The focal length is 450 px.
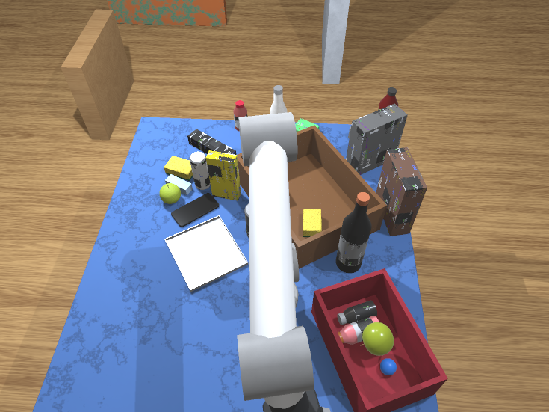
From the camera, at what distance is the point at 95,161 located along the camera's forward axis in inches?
103.92

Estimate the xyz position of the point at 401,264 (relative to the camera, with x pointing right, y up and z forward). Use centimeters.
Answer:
(37.4, -17.1, 133.5)

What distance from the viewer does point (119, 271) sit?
1.327m

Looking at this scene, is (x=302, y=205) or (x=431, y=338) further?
(x=431, y=338)

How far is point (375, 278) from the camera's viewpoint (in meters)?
1.188

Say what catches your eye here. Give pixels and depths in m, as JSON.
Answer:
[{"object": "box", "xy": [375, 137], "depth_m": 1.443}, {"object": "block", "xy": [180, 184], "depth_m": 1.499}, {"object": "tray", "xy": [205, 253], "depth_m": 1.360}, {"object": "bottle", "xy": [354, 236], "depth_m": 1.175}]

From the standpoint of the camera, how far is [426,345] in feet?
3.470

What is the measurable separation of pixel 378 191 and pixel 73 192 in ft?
5.807

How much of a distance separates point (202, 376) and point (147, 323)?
0.703 feet

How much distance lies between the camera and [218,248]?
1370 mm

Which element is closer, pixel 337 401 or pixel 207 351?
pixel 337 401

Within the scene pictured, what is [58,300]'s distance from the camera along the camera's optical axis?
2.085m

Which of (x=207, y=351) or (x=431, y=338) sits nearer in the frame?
(x=207, y=351)

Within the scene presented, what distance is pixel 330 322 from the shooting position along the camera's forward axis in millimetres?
1095

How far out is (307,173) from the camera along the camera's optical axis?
1.561 m

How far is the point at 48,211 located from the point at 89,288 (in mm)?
1316

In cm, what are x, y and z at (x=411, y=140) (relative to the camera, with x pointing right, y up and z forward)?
(82.8, 39.1, 272.8)

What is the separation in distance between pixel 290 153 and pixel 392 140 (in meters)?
0.730
